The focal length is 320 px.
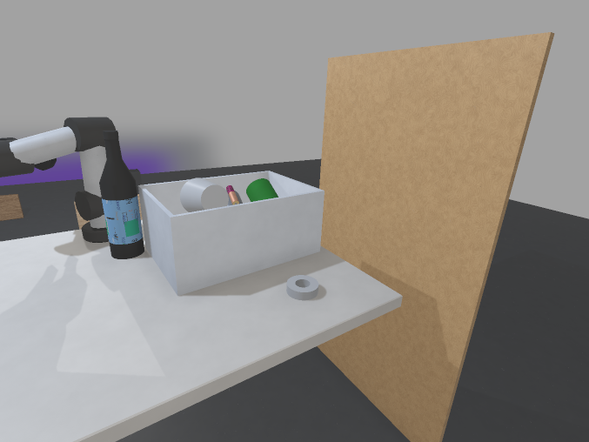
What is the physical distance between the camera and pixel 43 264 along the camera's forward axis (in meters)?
0.74

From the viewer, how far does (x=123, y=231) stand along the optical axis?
0.76 metres

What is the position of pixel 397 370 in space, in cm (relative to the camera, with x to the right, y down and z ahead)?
(38.3, 55.7, 121.9)

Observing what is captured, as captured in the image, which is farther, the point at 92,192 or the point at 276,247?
the point at 92,192

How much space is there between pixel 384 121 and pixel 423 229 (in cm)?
37.8

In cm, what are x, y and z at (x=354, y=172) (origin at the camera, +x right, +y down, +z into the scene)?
(22.8, -18.5, 122.5)

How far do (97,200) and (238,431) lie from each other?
984 mm

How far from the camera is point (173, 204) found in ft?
2.77

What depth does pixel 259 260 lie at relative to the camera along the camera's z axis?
0.75m

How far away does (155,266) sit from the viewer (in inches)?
29.89

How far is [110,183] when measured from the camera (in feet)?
2.36

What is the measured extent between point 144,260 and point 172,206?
154 mm

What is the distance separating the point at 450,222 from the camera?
0.94m

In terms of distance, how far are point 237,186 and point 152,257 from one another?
304 mm

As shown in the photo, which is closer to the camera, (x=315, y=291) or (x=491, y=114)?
(x=315, y=291)

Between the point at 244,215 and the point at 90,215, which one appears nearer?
the point at 244,215

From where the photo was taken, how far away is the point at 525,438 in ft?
4.12
